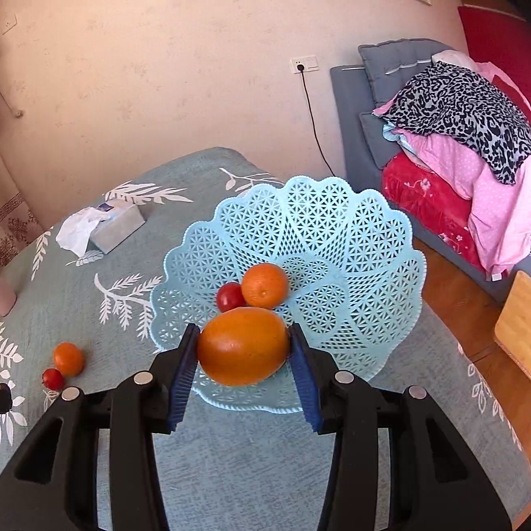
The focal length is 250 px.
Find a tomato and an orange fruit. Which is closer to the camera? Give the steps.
Tomato: pixel (229, 295), depth ≈ 21.7 cm
Orange fruit: pixel (243, 345), depth ≈ 10.3 cm
Compare the depths: 10.3 < 21.7
Closer to the camera: orange fruit
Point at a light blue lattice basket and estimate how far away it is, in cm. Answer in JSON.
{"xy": [342, 248], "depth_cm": 22.4}
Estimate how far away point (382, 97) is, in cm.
98.1
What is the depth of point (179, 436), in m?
0.161
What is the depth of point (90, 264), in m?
0.371
